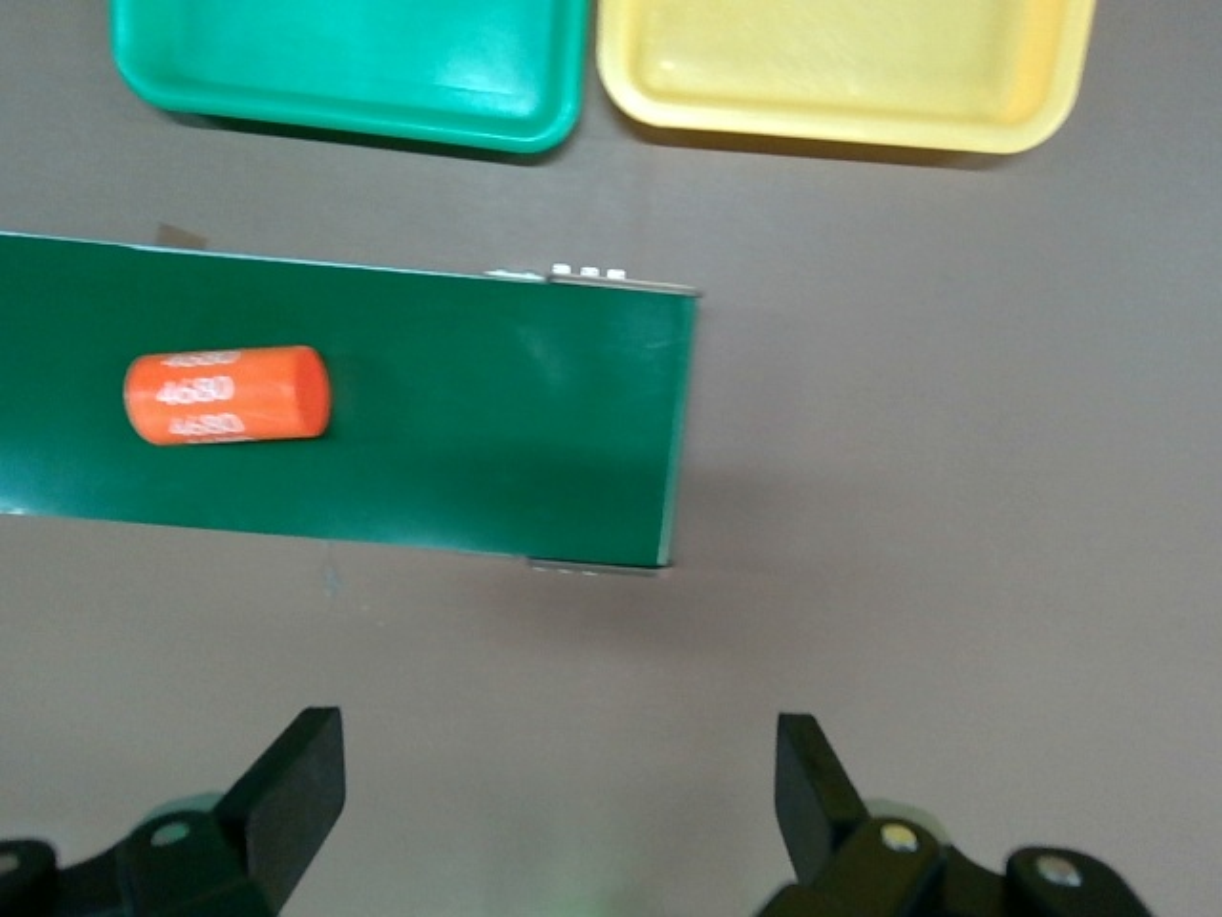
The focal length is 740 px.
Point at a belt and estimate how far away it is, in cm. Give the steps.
Position in the image: (476, 421)
Endpoints: (328, 537), (349, 267)
Size in the image = sqrt((349 - 328)^2 + (537 - 267)^2) = 271 px
Physical size: about 14.6 cm
Distance from the camera = focal length * physical size / size in the image = 740 * 14.6 / 271 = 39.9 cm
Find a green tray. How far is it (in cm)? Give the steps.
Position in the image: (346, 69)
Endpoints: (123, 77), (583, 77)
Size in the image = 583 - 123 = 460 px
Physical size: about 24.9 cm
Distance from the camera = focal length * physical size / size in the image = 740 * 24.9 / 460 = 40.1 cm
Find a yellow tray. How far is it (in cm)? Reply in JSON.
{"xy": [841, 69], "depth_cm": 42.3}
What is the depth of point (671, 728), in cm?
50.9
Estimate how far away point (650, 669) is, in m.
0.50
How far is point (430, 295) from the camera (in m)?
0.38
